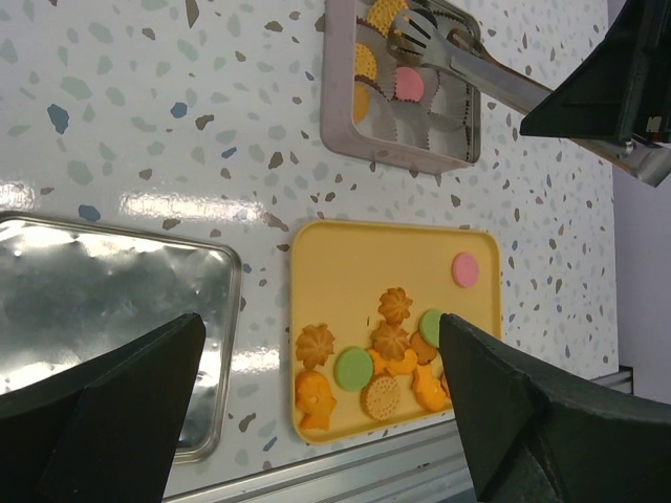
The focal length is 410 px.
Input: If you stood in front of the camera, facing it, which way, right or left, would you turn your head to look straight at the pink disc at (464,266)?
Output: left
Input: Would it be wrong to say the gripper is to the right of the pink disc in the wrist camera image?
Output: yes
